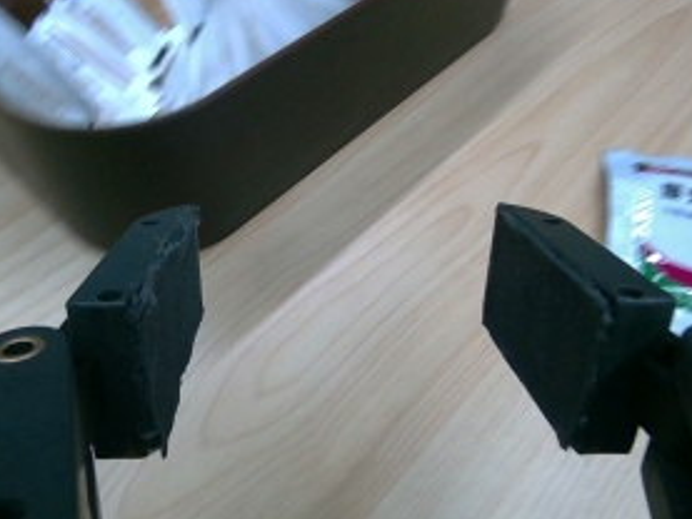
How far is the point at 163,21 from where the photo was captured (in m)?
0.195

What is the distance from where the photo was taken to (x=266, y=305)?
7.24 inches

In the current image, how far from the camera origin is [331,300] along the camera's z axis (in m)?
0.187

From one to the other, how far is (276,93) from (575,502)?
148mm

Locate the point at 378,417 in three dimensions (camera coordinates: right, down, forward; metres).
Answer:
(0.010, 0.048, 0.166)

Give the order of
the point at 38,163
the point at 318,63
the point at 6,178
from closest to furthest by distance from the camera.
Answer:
the point at 38,163 → the point at 318,63 → the point at 6,178

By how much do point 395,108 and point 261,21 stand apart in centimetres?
7.5

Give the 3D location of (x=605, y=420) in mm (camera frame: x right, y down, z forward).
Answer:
(37, 23, 80)

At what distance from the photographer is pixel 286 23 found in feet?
0.620

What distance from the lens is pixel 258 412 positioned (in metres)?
0.164

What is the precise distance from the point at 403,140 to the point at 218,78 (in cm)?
8.5

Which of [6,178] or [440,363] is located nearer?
[440,363]

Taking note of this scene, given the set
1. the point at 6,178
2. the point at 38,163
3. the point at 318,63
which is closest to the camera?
the point at 38,163

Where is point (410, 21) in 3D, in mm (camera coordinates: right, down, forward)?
(24, -88, 202)

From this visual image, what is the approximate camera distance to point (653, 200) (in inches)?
8.31

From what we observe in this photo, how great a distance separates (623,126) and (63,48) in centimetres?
23.0

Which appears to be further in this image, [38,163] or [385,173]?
[385,173]

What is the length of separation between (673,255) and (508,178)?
0.064m

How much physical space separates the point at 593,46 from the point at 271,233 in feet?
0.634

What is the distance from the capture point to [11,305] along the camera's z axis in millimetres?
176

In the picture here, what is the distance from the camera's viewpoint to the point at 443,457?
0.529 ft

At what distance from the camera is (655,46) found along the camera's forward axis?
11.03 inches

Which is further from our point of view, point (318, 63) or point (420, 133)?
point (420, 133)
